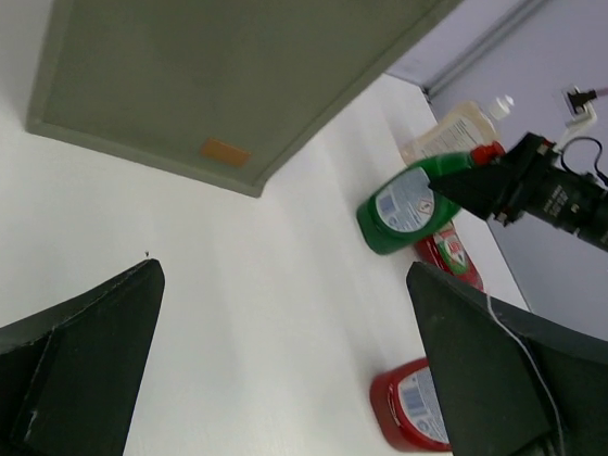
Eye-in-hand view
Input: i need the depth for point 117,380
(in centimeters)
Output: 11.0cm
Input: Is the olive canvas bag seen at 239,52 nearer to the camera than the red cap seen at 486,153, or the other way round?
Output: The olive canvas bag
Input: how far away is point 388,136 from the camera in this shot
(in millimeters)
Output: 762mm
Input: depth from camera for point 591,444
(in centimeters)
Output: 6.5cm
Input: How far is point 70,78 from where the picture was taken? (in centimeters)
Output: 34.1cm
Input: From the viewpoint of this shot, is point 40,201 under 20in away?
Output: Yes
